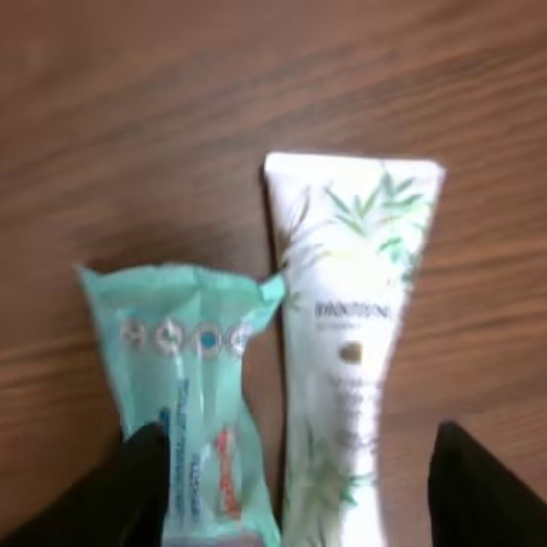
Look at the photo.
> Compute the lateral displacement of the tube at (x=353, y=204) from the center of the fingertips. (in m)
right by 0.03m
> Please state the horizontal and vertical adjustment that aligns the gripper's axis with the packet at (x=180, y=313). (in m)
left by 0.04m, then down by 0.03m
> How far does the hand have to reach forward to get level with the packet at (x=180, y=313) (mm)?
96mm
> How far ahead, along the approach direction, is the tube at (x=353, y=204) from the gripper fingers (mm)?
131mm
